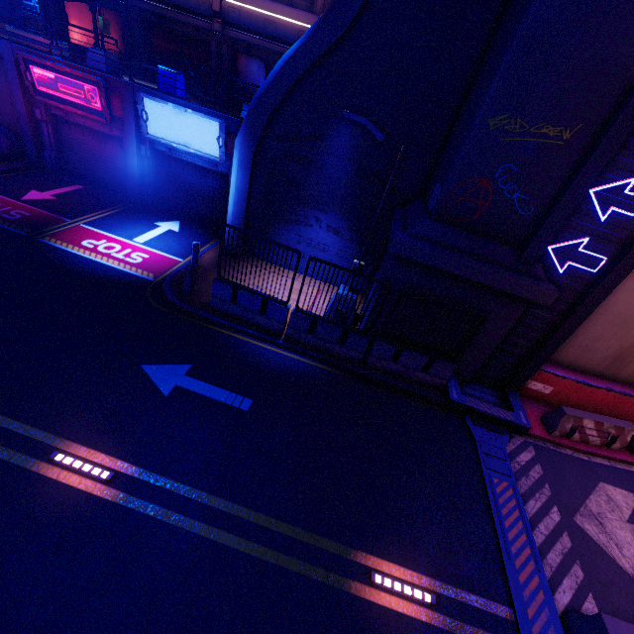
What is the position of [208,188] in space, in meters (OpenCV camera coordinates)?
(-5.15, -6.10, 15.06)

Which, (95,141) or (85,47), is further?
(85,47)

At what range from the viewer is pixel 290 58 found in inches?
373

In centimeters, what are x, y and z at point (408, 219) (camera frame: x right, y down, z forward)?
(270, -287, 934)

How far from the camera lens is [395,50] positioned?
9102 mm

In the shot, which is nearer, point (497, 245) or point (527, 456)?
point (497, 245)

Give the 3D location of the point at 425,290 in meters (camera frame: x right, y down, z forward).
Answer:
(3.13, -0.76, 9.13)

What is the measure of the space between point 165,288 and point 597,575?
1322 cm

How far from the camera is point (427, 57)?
29.7ft

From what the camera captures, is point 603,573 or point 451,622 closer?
point 451,622

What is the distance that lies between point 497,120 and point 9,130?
2034 cm

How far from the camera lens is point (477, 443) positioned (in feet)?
28.7

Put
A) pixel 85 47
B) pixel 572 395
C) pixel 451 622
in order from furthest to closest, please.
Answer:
1. pixel 85 47
2. pixel 572 395
3. pixel 451 622

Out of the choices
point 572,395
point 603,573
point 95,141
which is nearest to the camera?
point 603,573

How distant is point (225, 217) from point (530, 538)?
15537mm

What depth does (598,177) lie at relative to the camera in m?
7.22

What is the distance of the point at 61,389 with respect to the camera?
695cm

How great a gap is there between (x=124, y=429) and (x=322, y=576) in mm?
4777

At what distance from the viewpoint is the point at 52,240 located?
11180 millimetres

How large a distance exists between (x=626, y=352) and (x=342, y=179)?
10849mm

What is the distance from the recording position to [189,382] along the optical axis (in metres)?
7.95

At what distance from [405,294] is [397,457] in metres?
4.43

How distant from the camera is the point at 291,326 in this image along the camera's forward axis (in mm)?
9758
